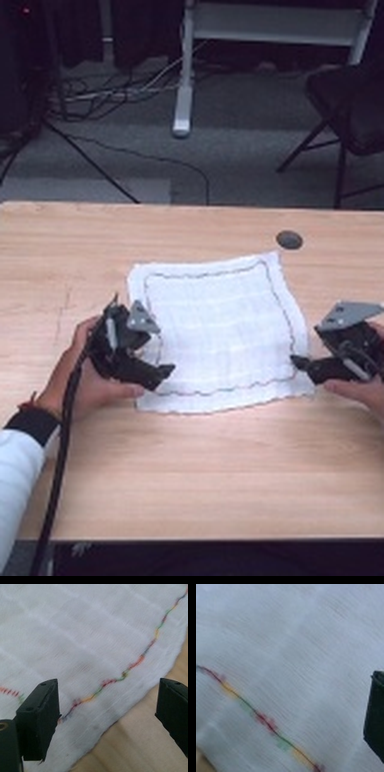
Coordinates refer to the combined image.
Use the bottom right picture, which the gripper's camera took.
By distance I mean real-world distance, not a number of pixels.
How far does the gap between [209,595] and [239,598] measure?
0.052 ft

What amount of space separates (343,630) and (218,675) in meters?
0.063

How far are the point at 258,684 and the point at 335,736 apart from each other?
0.039m

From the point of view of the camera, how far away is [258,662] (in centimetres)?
13.8

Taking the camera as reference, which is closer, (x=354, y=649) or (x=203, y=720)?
(x=203, y=720)

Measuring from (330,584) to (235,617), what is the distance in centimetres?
5.2

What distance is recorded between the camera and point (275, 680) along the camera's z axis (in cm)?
13.5

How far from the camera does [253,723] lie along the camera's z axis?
12.5 centimetres

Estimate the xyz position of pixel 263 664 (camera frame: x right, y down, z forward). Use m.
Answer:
(-0.013, -0.006, 0.138)

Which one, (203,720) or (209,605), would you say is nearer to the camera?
(203,720)

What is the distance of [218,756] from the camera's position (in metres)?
0.118

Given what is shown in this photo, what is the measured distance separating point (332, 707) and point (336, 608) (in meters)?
0.053

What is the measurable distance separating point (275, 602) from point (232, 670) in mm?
43

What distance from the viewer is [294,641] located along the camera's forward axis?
5.70 inches

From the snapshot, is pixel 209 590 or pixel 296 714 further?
pixel 209 590

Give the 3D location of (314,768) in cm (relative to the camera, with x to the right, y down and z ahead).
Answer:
(0.9, 3.6, 12.0)

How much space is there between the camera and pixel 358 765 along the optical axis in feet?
0.400

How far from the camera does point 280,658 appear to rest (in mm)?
140

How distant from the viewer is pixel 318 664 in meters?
0.140

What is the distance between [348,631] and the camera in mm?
150

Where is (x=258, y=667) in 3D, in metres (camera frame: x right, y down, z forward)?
(-0.015, -0.005, 0.137)
